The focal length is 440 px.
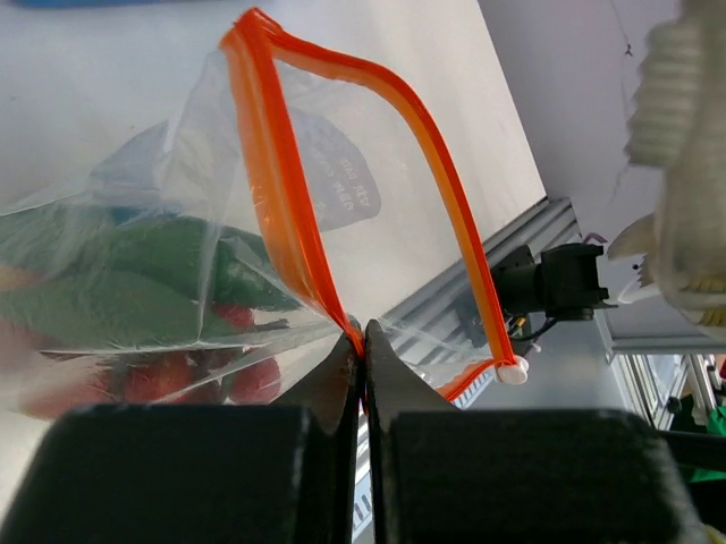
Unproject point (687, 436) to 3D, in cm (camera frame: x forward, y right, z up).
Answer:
(86.2, 64.5, -33.3)

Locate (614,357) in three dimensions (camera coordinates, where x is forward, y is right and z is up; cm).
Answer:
(84.6, 48.6, -17.0)

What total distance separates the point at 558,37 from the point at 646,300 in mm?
480

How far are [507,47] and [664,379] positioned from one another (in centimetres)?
84.4

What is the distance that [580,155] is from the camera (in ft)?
2.524

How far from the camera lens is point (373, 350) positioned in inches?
4.50

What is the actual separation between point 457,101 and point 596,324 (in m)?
0.496

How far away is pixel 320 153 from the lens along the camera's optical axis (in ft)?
1.453

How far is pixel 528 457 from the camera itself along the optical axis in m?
0.031

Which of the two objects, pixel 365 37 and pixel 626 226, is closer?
pixel 365 37

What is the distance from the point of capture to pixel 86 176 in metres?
0.300

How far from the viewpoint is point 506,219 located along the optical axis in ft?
2.180

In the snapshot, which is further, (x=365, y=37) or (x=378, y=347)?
(x=365, y=37)

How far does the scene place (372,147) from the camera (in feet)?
1.602

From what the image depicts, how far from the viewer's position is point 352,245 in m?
0.450

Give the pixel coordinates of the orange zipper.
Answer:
[285,215]

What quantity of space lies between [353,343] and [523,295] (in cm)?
47.9

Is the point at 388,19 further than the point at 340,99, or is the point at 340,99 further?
the point at 388,19
